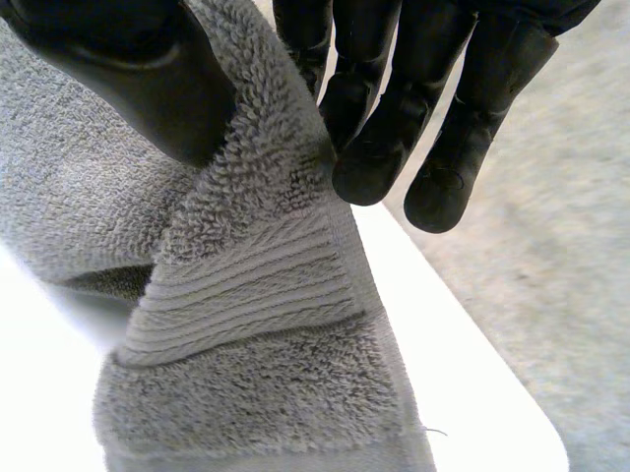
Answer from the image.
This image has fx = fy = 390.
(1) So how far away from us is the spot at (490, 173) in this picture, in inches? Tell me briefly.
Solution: Maybe 23 inches.
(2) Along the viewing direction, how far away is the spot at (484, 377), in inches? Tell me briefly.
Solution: 22 inches.
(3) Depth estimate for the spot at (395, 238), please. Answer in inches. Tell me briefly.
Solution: Looks like 25 inches.
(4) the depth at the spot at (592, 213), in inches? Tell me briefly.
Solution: Somewhere near 20 inches.
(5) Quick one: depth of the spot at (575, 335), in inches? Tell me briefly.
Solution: It's 22 inches away.
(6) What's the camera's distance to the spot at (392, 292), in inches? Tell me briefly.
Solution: About 22 inches.
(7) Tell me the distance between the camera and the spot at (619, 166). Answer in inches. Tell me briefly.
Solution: Estimated at 19 inches.
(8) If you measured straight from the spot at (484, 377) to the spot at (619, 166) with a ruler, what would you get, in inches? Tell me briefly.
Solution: roughly 13 inches
